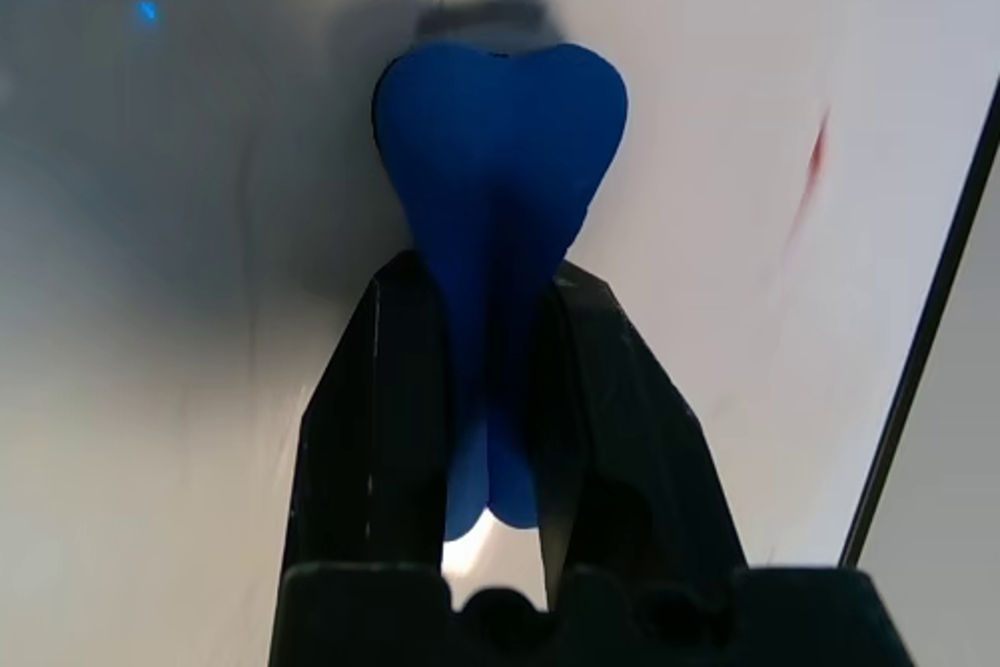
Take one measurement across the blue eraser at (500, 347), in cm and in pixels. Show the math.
Real span ≈ 6.4 cm
Endpoints: (500, 52), (500, 518)
Apparent span = 518 - 52 = 466 px
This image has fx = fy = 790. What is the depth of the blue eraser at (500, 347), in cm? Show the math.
Depth = focal length × real span / apparent span = 790 × 6.4 / 466 = 10.8 cm
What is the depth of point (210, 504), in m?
0.12
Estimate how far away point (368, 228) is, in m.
0.12
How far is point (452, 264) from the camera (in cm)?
10.3
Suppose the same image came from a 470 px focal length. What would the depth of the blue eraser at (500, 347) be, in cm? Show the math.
Depth = focal length × real span / apparent span = 470 × 6.4 / 466 = 6.5 cm
